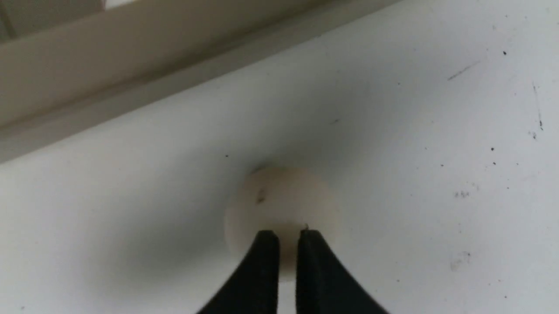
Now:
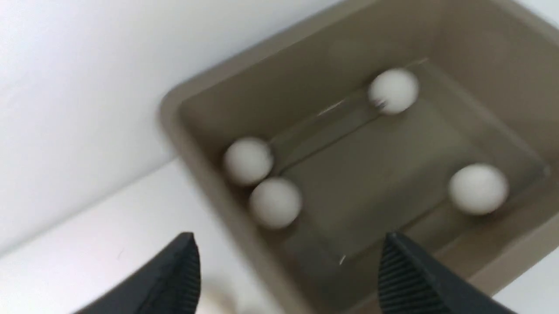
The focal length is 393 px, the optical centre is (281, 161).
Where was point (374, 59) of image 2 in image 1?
out of view
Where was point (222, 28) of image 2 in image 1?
out of view
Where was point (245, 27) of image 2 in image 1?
out of view
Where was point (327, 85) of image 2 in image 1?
out of view
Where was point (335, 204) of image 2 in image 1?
out of view
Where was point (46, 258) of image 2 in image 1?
out of view
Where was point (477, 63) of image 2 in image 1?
out of view
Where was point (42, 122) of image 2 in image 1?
out of view
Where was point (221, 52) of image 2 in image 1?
out of view
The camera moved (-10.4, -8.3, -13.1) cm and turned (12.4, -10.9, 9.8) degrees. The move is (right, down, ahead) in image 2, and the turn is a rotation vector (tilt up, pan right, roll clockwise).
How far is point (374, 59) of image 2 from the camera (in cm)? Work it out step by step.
In image 1: out of view, so can't triangulate
Estimated depth ≈ 37.6 cm
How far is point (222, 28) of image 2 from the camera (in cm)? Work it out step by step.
In image 1: out of view, so can't triangulate
Estimated depth ≈ 28.5 cm
